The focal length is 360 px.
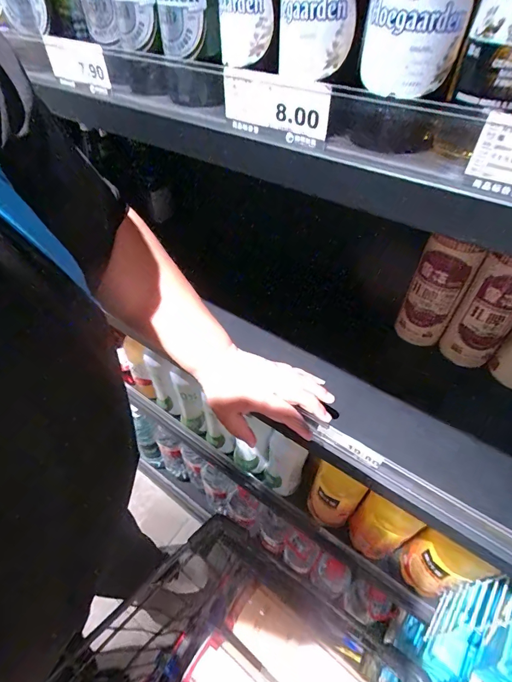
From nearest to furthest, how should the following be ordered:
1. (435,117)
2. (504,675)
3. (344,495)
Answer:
1. (435,117)
2. (504,675)
3. (344,495)

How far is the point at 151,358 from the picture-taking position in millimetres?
803

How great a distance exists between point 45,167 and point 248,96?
0.244 meters

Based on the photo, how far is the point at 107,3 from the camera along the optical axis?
0.331 meters

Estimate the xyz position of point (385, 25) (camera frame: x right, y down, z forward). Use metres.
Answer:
(0.076, -0.186, 0.213)

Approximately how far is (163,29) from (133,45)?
4.4cm

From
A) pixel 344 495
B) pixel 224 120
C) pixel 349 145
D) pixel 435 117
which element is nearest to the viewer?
pixel 435 117

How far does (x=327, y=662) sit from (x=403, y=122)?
2.159 feet

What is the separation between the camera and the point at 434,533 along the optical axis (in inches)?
23.85

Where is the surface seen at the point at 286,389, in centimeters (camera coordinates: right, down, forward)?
(3.8, 6.2, 45.7)

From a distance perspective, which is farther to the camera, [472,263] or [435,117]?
[472,263]

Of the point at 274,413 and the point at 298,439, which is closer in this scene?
the point at 274,413

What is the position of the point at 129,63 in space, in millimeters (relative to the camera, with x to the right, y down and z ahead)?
(-117, -257, 335)

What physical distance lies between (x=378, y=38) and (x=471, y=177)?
0.340 feet

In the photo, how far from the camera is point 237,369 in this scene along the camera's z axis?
0.464 m

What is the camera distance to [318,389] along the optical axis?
0.479 metres

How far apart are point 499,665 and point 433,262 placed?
1.749ft

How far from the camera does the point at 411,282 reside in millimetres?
573

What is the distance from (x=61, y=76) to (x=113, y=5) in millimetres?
94

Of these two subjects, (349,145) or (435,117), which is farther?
(349,145)

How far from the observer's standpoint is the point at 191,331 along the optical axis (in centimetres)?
46.6

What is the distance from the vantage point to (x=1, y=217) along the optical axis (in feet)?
0.777

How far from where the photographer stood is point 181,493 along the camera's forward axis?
1.221 meters
